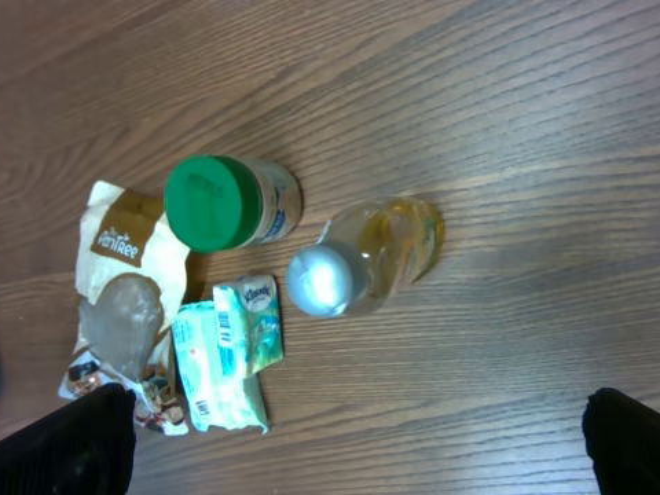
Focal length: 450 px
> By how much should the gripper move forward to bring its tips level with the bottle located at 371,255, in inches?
4.5 inches forward.
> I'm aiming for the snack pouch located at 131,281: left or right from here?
That's left.
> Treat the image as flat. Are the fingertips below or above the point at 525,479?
In the image, the fingertips are above the point at 525,479.
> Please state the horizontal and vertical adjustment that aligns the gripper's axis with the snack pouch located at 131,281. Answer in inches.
You'd move 8.5 inches left and 4.8 inches down.
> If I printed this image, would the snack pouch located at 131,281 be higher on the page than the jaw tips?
Yes.
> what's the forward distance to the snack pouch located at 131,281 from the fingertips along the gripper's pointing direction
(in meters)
Still 0.272 meters.
